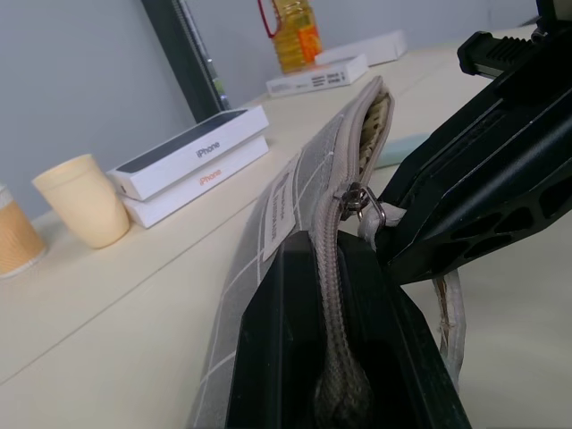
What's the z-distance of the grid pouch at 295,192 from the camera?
Around 5.2 in
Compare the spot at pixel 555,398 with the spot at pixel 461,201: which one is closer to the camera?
The spot at pixel 461,201
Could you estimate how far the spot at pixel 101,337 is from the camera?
Around 9.1 in
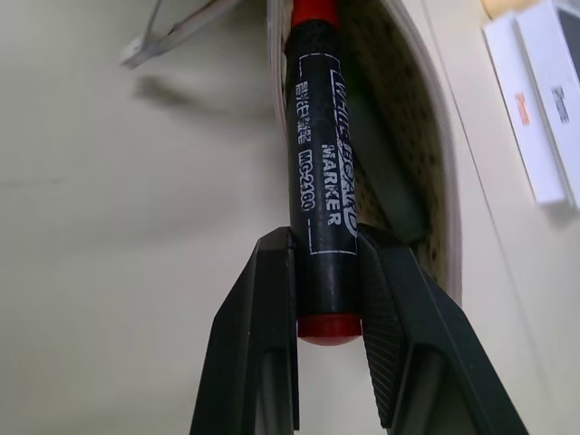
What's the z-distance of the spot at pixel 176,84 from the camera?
Around 6.4 in
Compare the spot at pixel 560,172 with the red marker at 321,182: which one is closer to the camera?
The red marker at 321,182
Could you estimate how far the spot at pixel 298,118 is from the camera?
Around 4.1 in
